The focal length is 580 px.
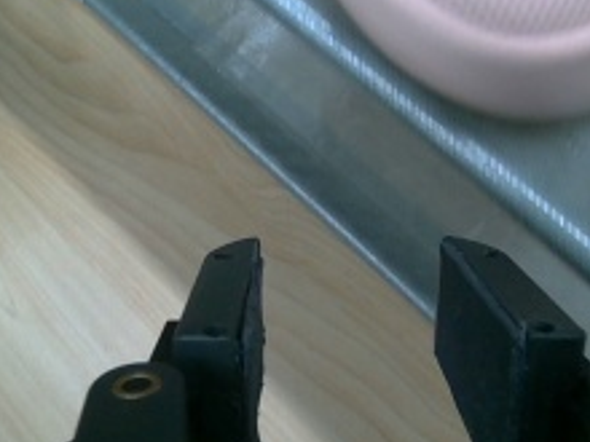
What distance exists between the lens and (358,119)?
0.338 m

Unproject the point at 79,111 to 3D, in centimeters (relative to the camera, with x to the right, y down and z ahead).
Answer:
(-13.3, -6.8, 36.3)

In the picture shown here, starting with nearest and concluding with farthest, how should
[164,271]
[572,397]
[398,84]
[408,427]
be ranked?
[572,397]
[398,84]
[408,427]
[164,271]

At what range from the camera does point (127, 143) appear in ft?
1.159

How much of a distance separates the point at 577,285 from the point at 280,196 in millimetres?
167

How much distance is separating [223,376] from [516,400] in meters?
0.038

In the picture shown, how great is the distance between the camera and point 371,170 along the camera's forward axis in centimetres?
32.9

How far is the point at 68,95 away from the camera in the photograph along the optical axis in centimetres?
36.7

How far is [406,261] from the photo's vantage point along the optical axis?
31.2 cm

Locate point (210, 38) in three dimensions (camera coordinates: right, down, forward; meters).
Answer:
(-0.052, -0.112, 0.364)

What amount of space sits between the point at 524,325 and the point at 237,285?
41mm

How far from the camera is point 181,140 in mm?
350

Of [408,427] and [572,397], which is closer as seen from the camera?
[572,397]

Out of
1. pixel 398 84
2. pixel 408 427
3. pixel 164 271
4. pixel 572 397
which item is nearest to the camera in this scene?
pixel 572 397

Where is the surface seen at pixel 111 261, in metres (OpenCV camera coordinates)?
(-0.105, 0.023, 0.335)

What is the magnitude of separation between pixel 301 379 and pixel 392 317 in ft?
0.192

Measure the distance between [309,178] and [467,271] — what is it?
0.795 ft

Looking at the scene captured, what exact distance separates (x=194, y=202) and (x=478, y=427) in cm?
27.0

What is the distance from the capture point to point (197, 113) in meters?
0.353

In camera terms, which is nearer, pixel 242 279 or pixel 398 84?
pixel 242 279

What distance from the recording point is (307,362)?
0.307m

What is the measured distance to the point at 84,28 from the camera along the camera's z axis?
37.9 cm

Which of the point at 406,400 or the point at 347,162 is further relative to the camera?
the point at 347,162
